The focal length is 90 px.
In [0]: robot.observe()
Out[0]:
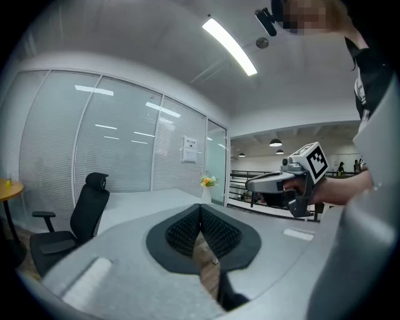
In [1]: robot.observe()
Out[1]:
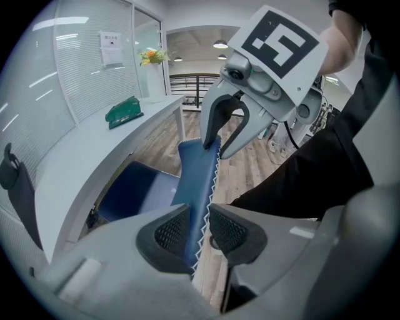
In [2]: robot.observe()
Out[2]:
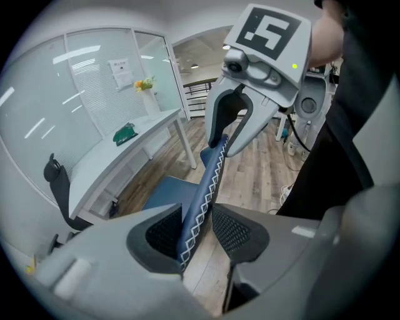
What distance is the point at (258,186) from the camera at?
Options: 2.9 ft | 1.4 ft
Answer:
2.9 ft
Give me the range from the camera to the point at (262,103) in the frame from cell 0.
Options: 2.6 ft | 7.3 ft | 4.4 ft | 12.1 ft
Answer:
7.3 ft
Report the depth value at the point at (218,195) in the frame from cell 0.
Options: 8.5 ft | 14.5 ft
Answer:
8.5 ft
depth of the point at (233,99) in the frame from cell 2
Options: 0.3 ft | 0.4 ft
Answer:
0.4 ft
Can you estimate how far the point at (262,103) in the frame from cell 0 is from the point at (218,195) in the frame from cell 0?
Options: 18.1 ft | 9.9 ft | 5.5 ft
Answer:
9.9 ft
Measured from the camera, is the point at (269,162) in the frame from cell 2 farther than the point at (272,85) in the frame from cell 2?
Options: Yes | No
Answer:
Yes
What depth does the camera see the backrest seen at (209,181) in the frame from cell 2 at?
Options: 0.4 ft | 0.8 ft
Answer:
0.4 ft
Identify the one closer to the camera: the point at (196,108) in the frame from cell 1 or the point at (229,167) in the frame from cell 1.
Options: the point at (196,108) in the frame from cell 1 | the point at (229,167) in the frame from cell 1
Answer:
the point at (229,167) in the frame from cell 1
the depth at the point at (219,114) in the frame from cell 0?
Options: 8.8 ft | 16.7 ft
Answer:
8.8 ft
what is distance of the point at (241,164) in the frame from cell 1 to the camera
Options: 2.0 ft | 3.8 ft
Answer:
3.8 ft
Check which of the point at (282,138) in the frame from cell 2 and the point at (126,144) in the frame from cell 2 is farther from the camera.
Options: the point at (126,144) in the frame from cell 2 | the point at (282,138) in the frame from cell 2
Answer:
the point at (282,138) in the frame from cell 2
